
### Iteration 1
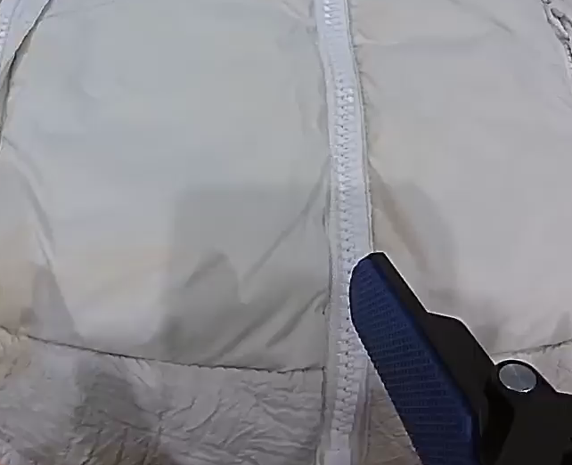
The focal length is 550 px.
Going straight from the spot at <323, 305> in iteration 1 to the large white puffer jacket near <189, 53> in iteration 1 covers 12.0 centimetres.

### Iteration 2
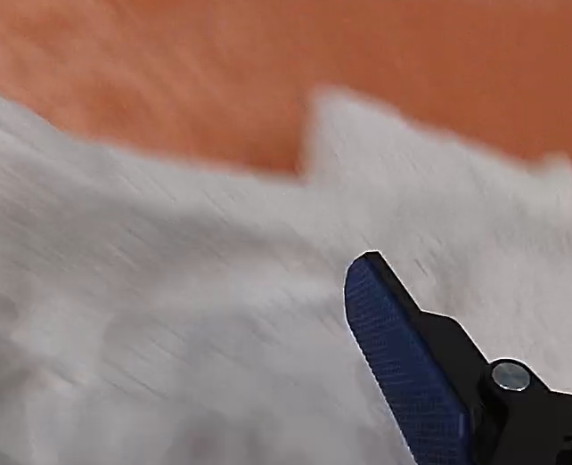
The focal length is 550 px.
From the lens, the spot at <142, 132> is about 27.2 centimetres away.

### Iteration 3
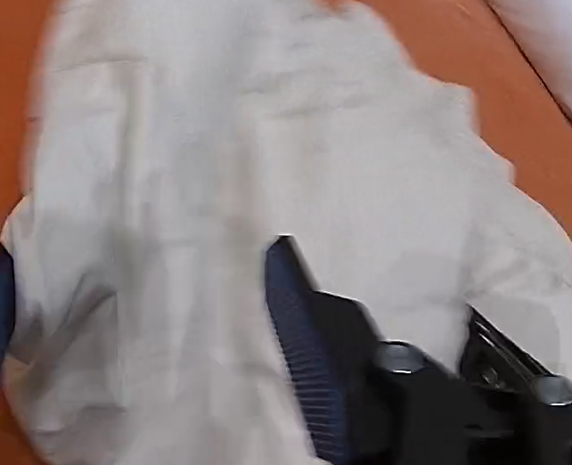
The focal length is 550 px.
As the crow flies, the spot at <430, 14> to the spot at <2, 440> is 67.4 centimetres.
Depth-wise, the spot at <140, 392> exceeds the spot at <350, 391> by 8.8 centimetres.
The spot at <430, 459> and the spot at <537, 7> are 106.8 centimetres apart.
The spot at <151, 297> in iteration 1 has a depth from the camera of 18.4 centimetres.
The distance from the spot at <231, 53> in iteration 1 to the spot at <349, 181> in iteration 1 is 7.6 centimetres.
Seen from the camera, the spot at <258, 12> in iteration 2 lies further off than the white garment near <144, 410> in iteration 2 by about 20.5 centimetres.
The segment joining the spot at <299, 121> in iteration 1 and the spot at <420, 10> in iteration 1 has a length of 10.1 centimetres.
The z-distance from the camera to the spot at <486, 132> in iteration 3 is 62.2 centimetres.
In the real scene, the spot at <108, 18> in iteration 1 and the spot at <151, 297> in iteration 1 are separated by 13.2 centimetres, point to point.
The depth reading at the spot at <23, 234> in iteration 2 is 18.8 centimetres.
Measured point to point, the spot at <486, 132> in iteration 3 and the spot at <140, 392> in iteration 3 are 55.6 centimetres apart.
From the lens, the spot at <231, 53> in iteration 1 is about 23.2 centimetres away.
